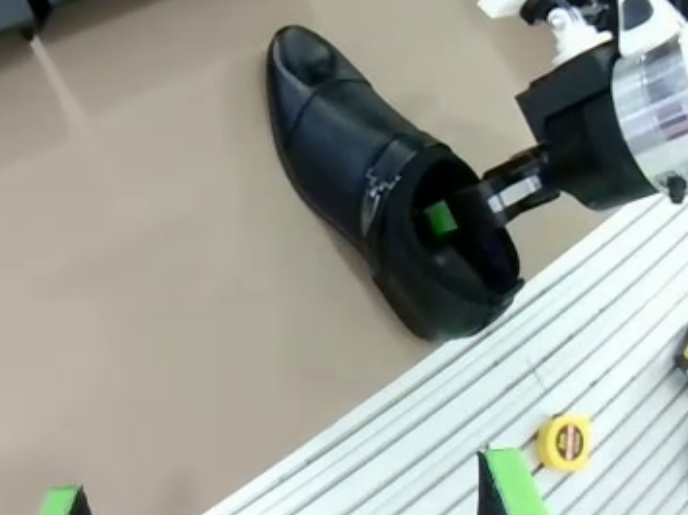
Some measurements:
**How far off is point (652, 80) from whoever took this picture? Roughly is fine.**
35 centimeters

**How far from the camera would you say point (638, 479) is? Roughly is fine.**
76 centimeters

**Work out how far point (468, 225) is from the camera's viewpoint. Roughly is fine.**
47 centimeters

